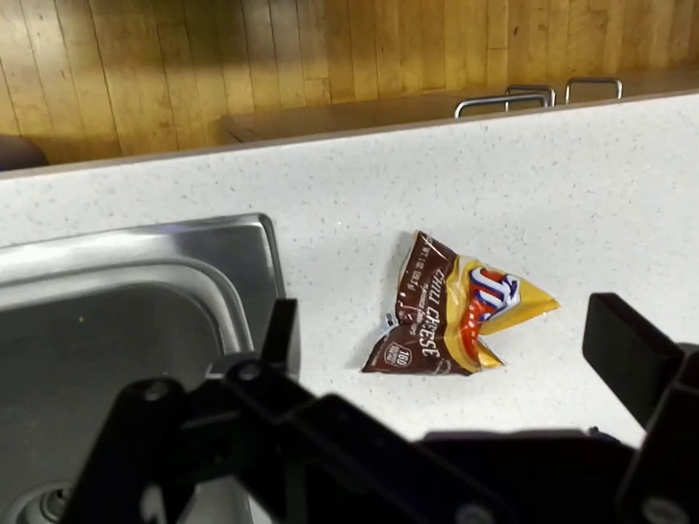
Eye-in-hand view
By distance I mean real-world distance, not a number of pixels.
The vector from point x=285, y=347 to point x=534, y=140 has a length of 344mm.
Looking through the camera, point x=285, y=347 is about 128mm away.
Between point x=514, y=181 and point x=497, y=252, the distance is 58mm.
